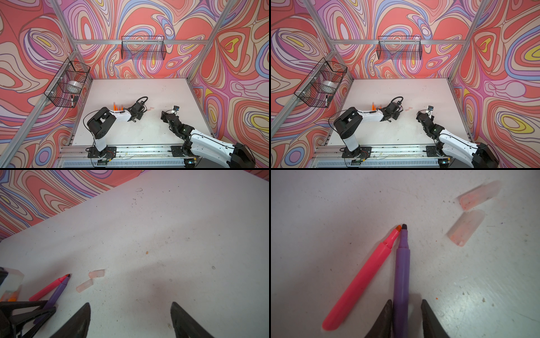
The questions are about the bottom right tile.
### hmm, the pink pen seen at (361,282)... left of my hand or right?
Left, as far as I can tell.

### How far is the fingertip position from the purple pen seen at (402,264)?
1.6 inches from the fingertips.

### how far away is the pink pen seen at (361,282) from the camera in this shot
Close to 3.7 inches.

